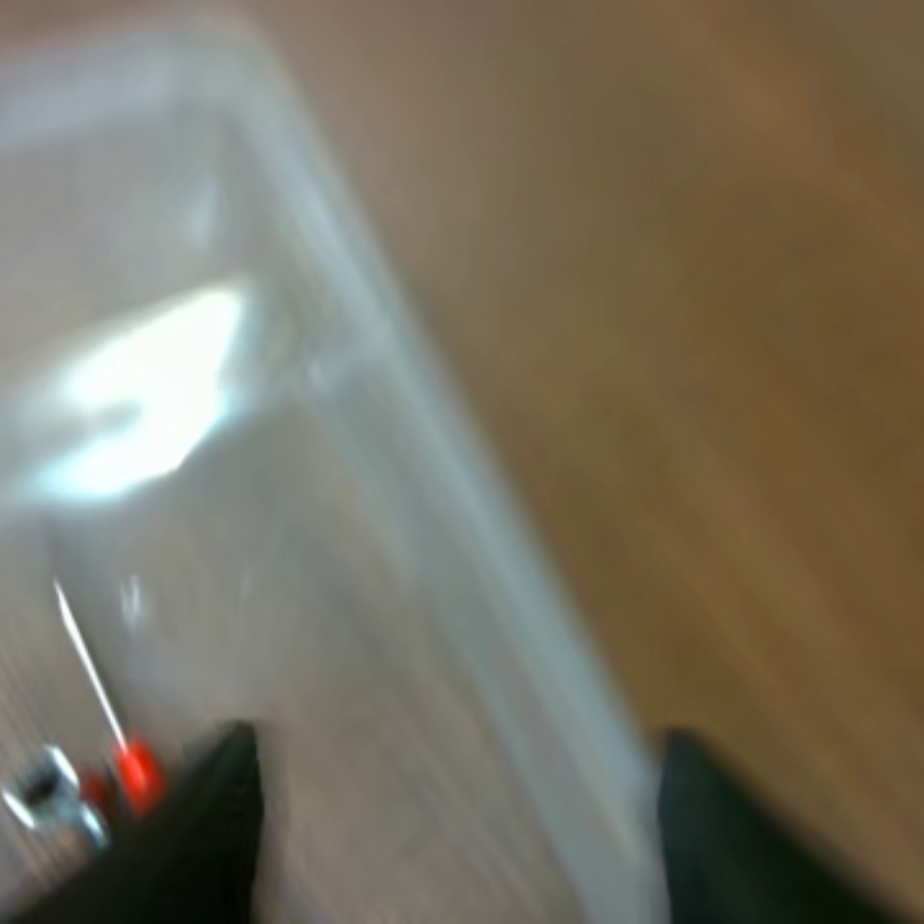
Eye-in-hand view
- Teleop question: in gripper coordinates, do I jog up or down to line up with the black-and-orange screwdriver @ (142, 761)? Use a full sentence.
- For pointing at the black-and-orange screwdriver @ (142, 761), the required vertical shift in the gripper frame is down.
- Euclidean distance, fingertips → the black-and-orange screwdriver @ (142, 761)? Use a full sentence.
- Measured from the fingertips, the black-and-orange screwdriver @ (142, 761) is 18.9 centimetres away.
